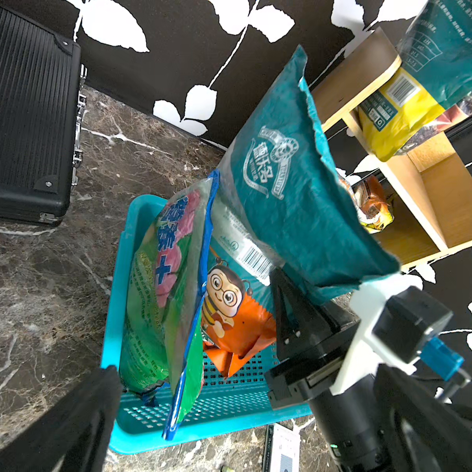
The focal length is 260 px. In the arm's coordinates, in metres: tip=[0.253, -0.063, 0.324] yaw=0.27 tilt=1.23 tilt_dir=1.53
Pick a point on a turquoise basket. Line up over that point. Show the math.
Turquoise basket: at (233, 407)
Where the gripper would land: (62, 421)
Gap right in the picture ≈ 0.176 m
Gap up in the picture ≈ 0.017 m
Picture right, in the arm's axes = (cos(yaw), sin(yaw)) = (cos(0.27), sin(0.27)) = (0.964, 0.267)
Picture up, in the arm's axes = (-sin(yaw), cos(yaw)) = (-0.267, 0.964)
Move = gap right · picture right + gap up · picture up = 0.176 · (0.964, 0.267) + 0.017 · (-0.267, 0.964) = (0.165, 0.063) m
New position = tip + move = (0.253, -0.063) + (0.165, 0.063) = (0.418, 0.000) m
Distance to move = √(0.165² + 0.063²) = 0.177 m
Already lined up (within 0.02 m)? 0.177 ≥ 0.02, so no
